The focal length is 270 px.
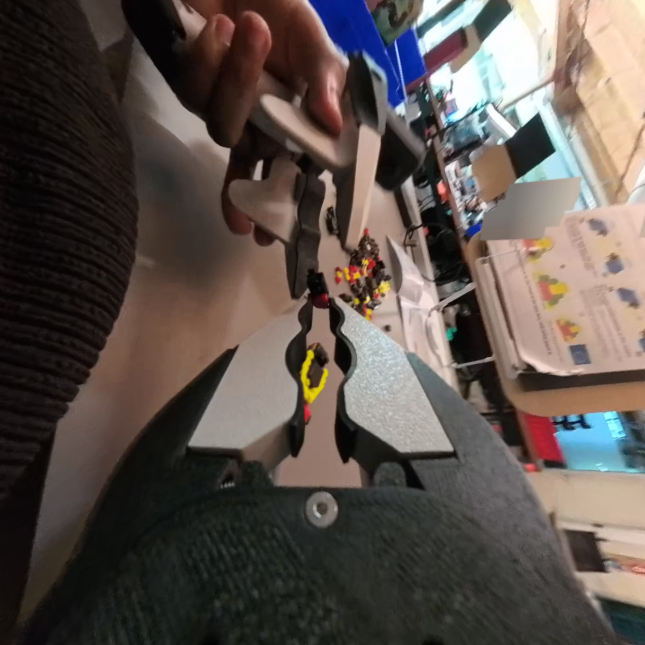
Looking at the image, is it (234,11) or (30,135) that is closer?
(30,135)

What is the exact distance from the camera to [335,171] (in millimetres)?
127

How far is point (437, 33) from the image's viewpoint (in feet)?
13.06

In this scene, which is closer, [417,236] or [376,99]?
[376,99]

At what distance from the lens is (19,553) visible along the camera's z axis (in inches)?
3.82

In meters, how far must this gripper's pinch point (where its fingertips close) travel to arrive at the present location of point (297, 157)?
0.10

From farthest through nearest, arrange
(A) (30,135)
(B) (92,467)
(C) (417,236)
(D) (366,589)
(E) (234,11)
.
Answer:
(C) (417,236)
(E) (234,11)
(B) (92,467)
(A) (30,135)
(D) (366,589)

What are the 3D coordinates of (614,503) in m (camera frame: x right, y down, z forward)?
(4.426, 2.741, 4.100)

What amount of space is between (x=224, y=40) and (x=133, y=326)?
14.8cm

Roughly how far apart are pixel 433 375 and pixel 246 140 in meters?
0.18

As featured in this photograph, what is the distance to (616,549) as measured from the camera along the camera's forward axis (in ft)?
13.04

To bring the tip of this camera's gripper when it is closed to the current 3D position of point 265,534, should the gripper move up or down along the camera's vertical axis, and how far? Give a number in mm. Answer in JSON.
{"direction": "down", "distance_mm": 51}

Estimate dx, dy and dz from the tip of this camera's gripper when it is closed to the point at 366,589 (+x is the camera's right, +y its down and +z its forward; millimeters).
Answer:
(7, 55, -112)

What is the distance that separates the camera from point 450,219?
1985 mm

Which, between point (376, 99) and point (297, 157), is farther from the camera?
point (297, 157)

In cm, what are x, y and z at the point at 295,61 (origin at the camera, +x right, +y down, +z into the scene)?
(-1.5, -14.3, 14.8)

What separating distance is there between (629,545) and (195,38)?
264.34 inches

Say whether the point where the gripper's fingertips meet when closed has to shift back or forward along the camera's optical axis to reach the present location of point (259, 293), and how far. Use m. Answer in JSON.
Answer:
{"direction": "forward", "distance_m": 0.070}

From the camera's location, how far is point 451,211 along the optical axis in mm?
1909

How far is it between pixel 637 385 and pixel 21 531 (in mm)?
645

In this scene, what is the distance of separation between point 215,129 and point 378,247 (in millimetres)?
366

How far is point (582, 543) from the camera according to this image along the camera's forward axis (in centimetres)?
257.8

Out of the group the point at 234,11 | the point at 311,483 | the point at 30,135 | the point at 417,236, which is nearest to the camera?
the point at 30,135

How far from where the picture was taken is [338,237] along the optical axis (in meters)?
0.36

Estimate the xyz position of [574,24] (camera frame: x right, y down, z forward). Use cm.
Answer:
(415.7, -491.0, 445.6)

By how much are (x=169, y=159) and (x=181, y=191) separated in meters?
0.02

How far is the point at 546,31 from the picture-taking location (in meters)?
4.60
